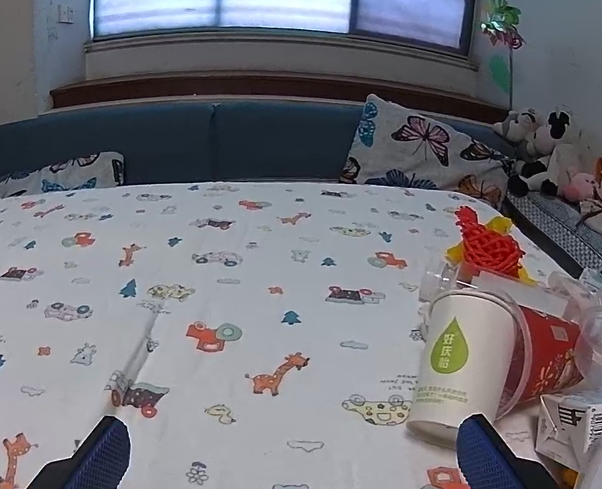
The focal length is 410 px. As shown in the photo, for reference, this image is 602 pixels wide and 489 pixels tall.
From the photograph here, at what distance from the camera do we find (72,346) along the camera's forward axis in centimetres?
29.2

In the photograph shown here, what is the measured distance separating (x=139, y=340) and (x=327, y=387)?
15.5 cm

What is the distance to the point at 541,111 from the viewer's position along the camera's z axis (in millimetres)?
1452

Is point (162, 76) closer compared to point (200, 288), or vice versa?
point (200, 288)

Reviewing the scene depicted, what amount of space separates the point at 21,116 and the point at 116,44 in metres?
0.69

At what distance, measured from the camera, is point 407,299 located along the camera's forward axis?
15.17 inches

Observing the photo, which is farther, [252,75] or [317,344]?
[252,75]

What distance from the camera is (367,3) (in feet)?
6.20

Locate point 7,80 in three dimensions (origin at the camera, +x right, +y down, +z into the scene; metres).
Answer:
(-1.151, -0.717, 1.226)

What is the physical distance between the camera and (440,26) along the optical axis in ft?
6.44

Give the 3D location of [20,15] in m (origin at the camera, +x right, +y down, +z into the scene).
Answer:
(-1.069, -0.959, 1.126)

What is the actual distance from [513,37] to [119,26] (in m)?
1.86

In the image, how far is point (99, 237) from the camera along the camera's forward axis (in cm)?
46.1

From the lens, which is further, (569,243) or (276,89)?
(276,89)

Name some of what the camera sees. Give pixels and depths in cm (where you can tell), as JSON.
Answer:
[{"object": "red net", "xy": [486, 246]}, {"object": "blue sofa", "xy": [173, 140], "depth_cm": 131.4}, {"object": "white paper cup", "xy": [463, 365], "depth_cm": 21.3}, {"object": "white cartoon-print cloth", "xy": [173, 332], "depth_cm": 31.6}, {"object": "red cup", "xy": [546, 361], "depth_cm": 22.5}]

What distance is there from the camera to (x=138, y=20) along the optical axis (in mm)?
1785

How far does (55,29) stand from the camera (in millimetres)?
1353

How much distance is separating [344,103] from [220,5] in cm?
96.3
